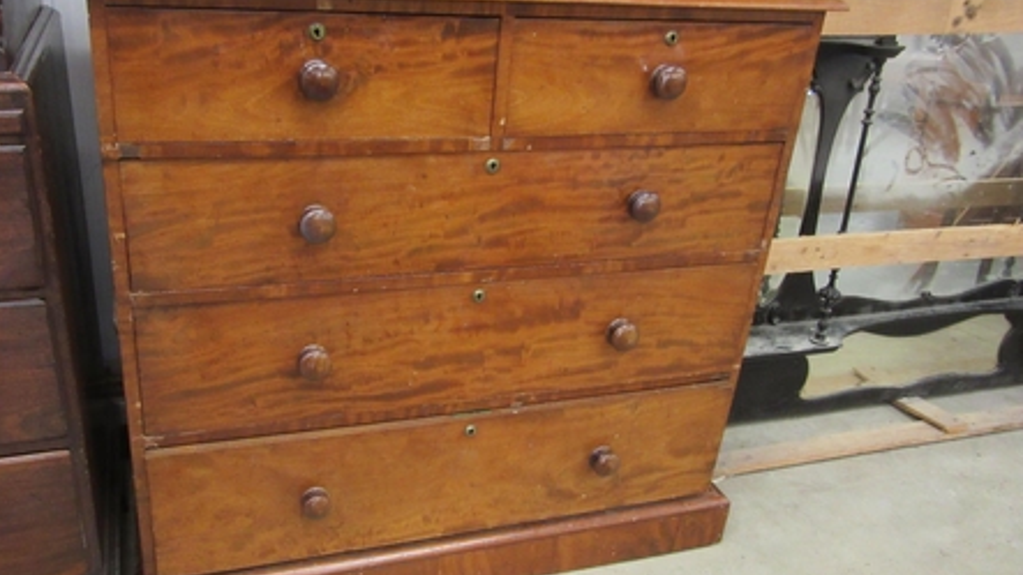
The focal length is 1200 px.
The long drawer located at <439, 213>: how long? No need to be exact.
1.0 m
